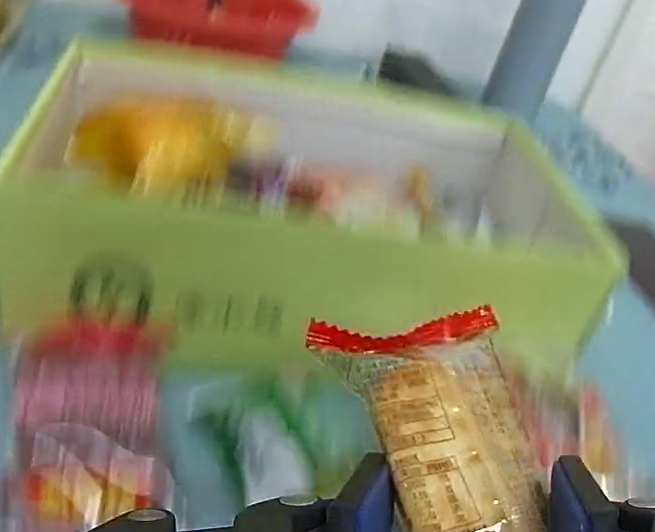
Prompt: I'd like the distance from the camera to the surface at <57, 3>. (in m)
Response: Depth: 0.675 m.

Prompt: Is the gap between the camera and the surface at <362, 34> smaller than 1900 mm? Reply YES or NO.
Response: YES.

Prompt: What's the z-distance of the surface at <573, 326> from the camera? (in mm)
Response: Roughly 330 mm.

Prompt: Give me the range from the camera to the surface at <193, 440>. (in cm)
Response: Maybe 28.9 cm.

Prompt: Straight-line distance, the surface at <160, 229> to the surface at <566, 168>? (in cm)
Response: Approximately 49.7 cm.

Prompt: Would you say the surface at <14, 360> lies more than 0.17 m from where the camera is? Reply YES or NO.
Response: YES.

